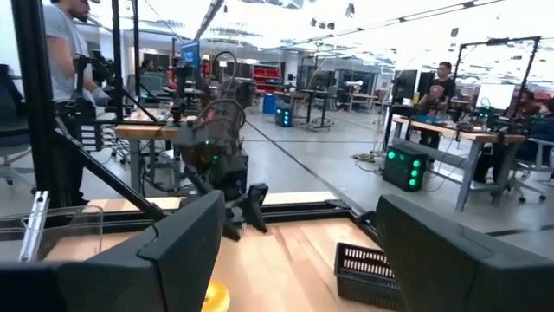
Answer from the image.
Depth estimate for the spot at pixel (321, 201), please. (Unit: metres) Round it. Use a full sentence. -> Relative to the camera, the spot at pixel (321, 201) sits at a depth of 0.87 metres.
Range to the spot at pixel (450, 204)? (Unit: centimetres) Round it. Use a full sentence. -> The spot at pixel (450, 204) has a depth from the camera of 303 centimetres.
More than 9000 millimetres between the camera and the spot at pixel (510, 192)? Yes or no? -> no
